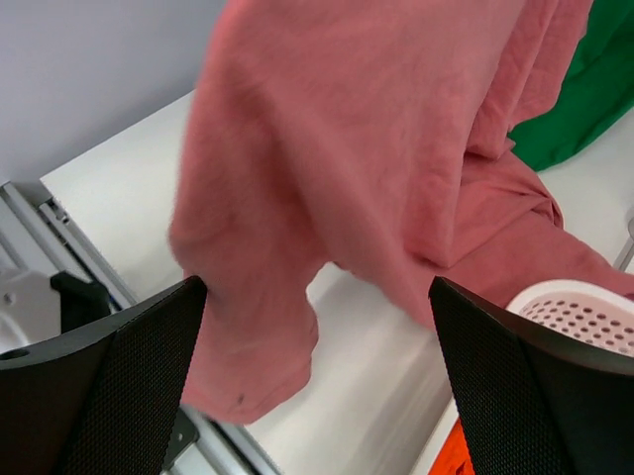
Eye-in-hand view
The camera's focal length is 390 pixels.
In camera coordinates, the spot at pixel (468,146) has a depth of 42.3cm.
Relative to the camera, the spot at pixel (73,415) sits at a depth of 7.3cm.
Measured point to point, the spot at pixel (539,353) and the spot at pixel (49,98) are 57.6cm apart.
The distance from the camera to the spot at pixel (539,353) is 7.9cm.
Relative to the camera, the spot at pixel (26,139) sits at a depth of 47.6cm.
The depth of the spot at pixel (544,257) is 39.2cm.
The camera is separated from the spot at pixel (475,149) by 42.5cm.
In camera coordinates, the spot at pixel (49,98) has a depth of 46.7cm.
